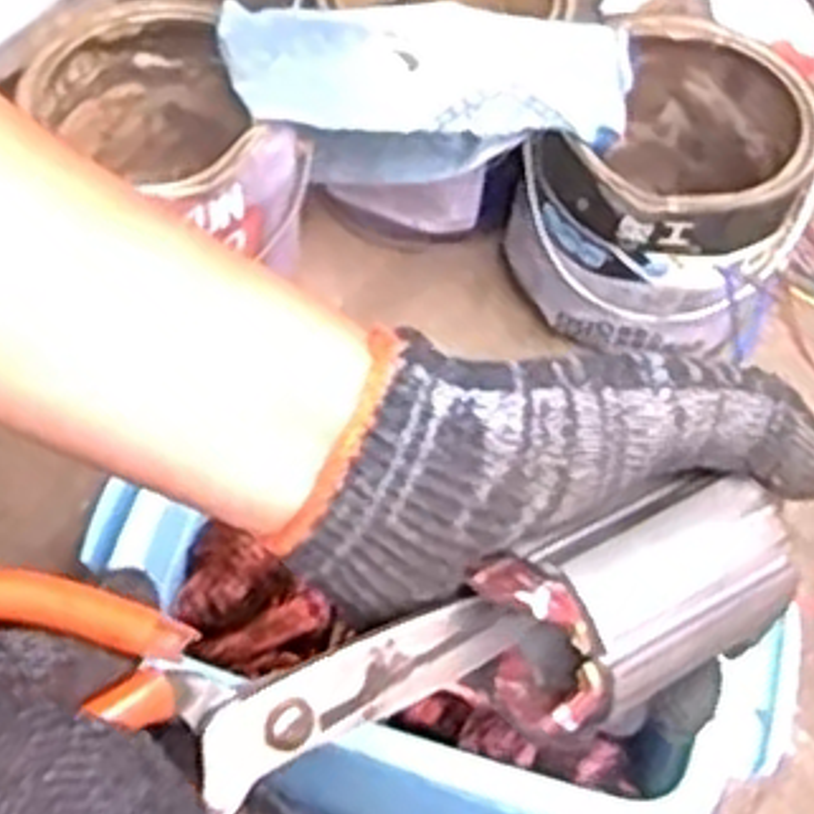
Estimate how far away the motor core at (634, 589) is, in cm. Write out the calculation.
Endpoints: (504, 608), (772, 499)
Real span ≈ 7.0 cm
Apparent span = √((772 - 504)² + (608 - 499)²) = 289 px
Focal length ≈ 1460 px
Distance = focal length × real span / apparent span = 1460 × 7.0 / 289 = 35.4 cm
